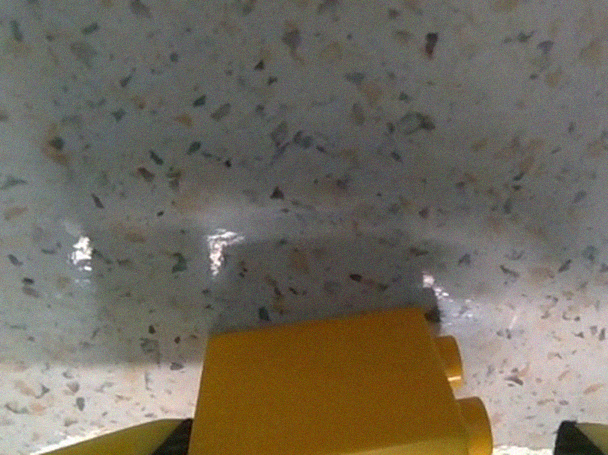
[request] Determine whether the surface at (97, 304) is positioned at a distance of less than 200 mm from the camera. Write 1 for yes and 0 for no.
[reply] 1
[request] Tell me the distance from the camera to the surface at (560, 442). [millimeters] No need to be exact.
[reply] 86 mm
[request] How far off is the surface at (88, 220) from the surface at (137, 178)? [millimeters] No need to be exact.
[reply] 11 mm
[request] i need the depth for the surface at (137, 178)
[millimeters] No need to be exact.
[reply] 93 mm
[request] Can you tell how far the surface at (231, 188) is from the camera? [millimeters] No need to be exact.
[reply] 94 mm
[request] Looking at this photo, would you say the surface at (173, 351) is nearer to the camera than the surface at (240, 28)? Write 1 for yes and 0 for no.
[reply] 0
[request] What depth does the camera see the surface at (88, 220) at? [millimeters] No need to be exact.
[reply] 96 mm
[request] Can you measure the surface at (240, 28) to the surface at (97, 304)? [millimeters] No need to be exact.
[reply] 51 mm
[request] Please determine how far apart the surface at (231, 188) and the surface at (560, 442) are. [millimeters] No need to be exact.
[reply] 64 mm
